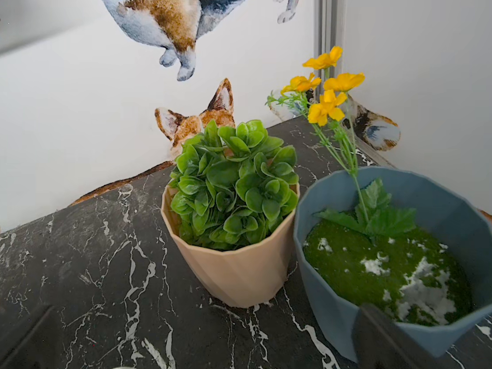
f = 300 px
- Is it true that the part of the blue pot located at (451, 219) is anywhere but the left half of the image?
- yes
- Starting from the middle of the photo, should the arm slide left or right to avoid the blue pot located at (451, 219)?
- left
